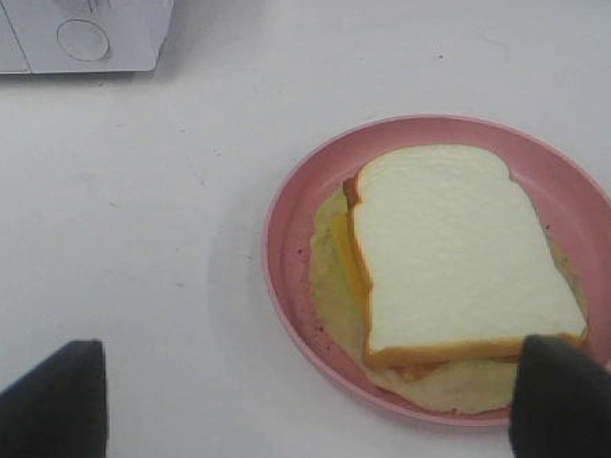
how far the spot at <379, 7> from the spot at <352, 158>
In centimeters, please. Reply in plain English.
The real-world distance between the spot at <379, 7> and the spot at <352, 158> is approximately 20.1 centimetres.
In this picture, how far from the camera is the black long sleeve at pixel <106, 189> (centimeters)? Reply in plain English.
I don't see the black long sleeve anywhere in the frame.
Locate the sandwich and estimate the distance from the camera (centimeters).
<456, 256>, 36.1 centimetres
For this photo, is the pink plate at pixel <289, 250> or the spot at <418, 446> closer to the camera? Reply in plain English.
Comparing the pink plate at pixel <289, 250> and the spot at <418, 446>, the smaller distance from the camera belongs to the spot at <418, 446>.
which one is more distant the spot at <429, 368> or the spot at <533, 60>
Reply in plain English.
Of the spot at <429, 368> and the spot at <533, 60>, the one farther from the camera is the spot at <533, 60>.
